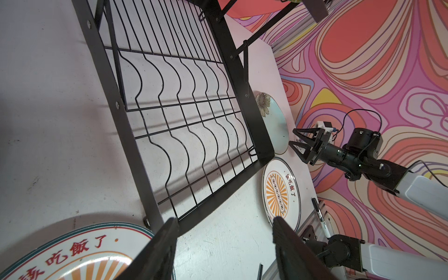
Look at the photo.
Measured along the approach axis, the fingertips are short of the dish rack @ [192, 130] by 20.0 cm.
The forward offset of the lettered plate @ [92, 253] from the gripper's fingertips along the gripper's axis is 3.9 cm.
I need to move sideways to line up with the dish rack, and the move is 5.8 cm to the left.
The left/right gap between the gripper fingers and the lettered plate @ [92, 253] measures 14.2 cm to the left.
